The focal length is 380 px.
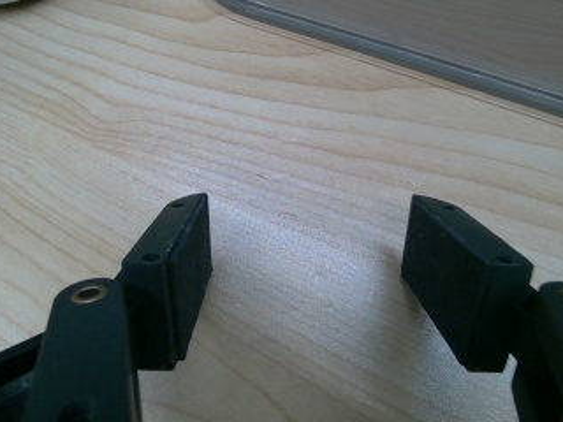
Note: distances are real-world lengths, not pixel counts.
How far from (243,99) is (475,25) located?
0.106 m

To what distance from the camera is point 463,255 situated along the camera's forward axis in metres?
0.072

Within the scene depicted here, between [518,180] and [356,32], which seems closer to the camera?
[518,180]

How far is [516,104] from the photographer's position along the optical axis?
0.141 metres

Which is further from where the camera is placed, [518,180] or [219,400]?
[518,180]

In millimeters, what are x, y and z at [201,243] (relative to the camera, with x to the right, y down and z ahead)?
(-18, 7, 85)

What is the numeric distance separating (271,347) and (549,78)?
146 millimetres

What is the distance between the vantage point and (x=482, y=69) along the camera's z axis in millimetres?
150

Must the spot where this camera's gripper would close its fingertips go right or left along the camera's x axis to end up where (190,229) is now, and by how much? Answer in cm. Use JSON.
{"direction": "left", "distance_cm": 2.6}

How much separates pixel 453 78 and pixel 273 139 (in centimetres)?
7.5

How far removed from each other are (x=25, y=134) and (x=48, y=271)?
0.180 ft

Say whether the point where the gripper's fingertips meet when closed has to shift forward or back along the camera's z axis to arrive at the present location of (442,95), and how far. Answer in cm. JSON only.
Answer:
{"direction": "forward", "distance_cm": 3.1}

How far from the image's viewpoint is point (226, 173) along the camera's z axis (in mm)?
124

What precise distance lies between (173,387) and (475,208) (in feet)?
0.332

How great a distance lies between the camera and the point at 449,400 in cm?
9.3

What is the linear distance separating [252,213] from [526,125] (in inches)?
4.08

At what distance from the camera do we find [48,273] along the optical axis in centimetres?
10.6

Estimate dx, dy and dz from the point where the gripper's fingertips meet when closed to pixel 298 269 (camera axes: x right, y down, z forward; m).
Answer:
(-0.003, 0.010, -0.004)

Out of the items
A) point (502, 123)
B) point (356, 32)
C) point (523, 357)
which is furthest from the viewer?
point (356, 32)

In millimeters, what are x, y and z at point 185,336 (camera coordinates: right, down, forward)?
(-19, 24, 74)

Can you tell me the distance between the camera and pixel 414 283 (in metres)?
0.097

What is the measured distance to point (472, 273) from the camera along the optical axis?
0.228 ft

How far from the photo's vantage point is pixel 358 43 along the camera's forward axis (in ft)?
0.512

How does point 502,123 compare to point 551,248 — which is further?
point 502,123

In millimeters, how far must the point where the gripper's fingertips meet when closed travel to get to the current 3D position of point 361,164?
32

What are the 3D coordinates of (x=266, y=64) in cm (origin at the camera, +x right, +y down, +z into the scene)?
(-0.6, -5.8, 15.0)

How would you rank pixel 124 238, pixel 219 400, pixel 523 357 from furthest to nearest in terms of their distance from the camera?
pixel 124 238 → pixel 219 400 → pixel 523 357
